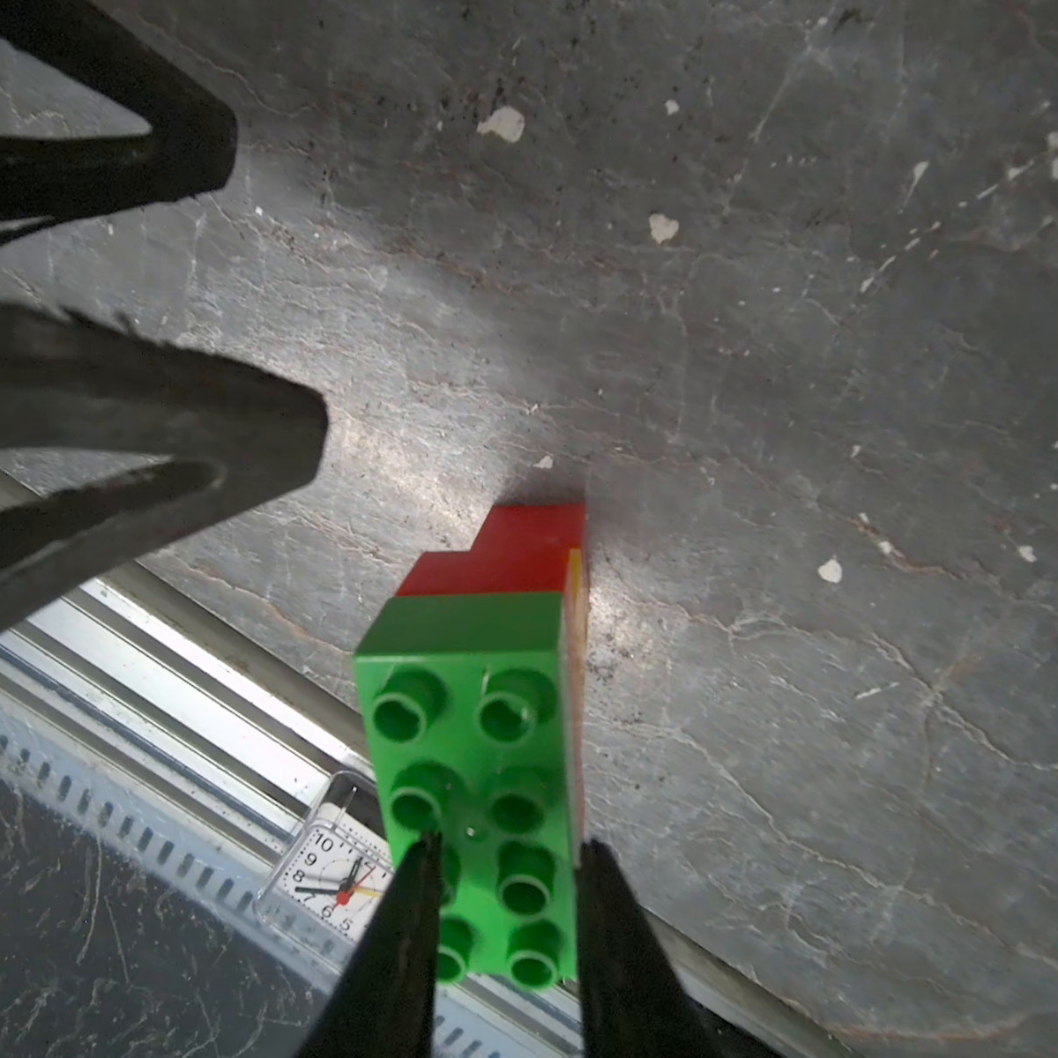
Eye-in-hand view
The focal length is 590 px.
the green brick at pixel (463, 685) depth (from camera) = 4 in.
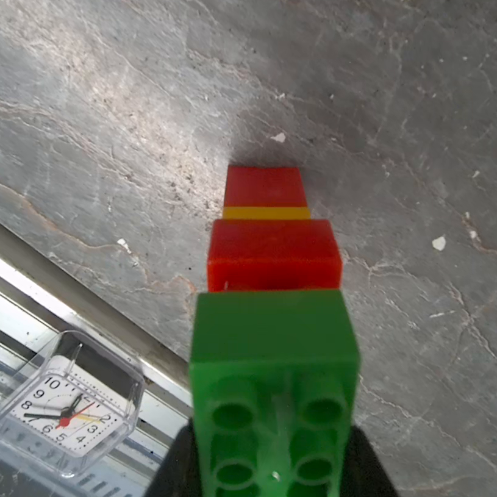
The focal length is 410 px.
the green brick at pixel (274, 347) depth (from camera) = 3 in.
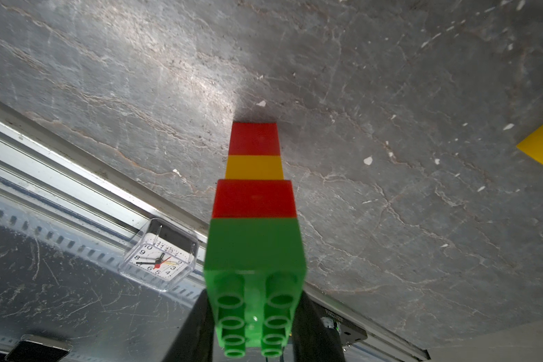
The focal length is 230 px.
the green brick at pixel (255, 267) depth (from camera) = 3 in.
